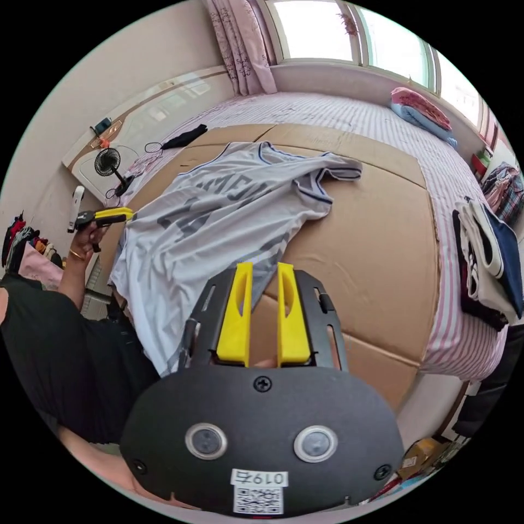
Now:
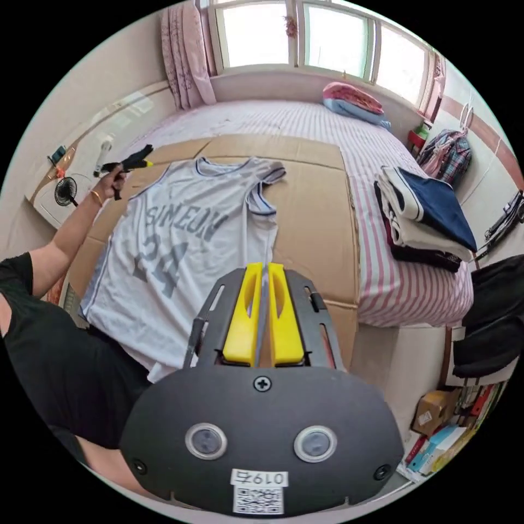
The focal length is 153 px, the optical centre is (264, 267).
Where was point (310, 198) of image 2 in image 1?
[394, 217]
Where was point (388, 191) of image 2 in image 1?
[473, 231]
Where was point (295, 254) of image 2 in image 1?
[374, 289]
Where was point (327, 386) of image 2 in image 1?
on the gripper
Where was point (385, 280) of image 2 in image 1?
[449, 334]
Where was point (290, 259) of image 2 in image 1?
[367, 294]
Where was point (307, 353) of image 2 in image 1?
on the gripper
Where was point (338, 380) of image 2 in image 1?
on the gripper
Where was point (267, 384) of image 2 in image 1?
on the gripper
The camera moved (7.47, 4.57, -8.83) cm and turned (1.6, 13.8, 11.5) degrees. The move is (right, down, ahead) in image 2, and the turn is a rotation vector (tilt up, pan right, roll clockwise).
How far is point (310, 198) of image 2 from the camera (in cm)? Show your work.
In image 1: (394, 217)
Lens distortion: too large to triangulate
Depth: about 46.2 cm
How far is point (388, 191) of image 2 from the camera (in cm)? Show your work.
In image 1: (473, 231)
Lens distortion: too large to triangulate
Depth: about 37.1 cm
